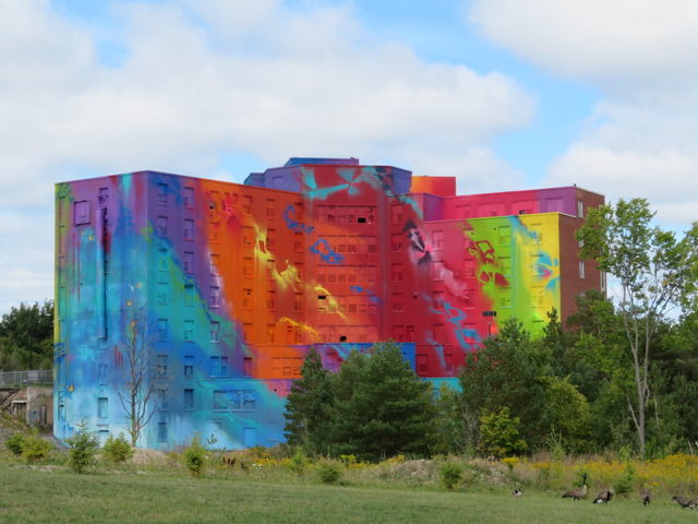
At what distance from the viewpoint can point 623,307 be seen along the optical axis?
51594mm

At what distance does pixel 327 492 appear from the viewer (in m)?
29.4

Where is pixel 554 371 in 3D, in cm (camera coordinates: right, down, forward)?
(1251, 667, 6694)

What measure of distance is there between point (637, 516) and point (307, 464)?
1430 cm

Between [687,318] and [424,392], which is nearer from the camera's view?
[687,318]

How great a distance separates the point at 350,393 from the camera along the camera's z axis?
237 feet

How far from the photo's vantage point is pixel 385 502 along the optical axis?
1074 inches

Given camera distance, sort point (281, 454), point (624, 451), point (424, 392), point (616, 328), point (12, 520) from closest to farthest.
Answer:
point (12, 520), point (624, 451), point (616, 328), point (424, 392), point (281, 454)

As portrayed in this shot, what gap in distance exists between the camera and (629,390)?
56344 millimetres

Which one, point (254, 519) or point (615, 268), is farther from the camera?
point (615, 268)

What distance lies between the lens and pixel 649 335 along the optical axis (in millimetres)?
50594

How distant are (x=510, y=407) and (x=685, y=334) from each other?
1064 centimetres

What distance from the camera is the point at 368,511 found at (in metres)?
25.3

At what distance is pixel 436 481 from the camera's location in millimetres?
35406

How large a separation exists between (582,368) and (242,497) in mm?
47217

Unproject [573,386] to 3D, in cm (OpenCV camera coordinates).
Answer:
(1271, 708, 6238)

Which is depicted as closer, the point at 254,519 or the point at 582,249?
the point at 254,519

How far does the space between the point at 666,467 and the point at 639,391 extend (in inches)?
452

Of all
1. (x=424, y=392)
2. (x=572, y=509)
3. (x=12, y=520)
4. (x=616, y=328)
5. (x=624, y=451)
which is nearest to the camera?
(x=12, y=520)

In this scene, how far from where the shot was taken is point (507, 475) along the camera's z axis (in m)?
36.3

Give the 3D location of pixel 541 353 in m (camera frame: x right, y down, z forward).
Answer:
(11.30, 5.34, 64.56)

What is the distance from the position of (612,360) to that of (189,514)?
108 feet

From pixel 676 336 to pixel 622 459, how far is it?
8.41 meters
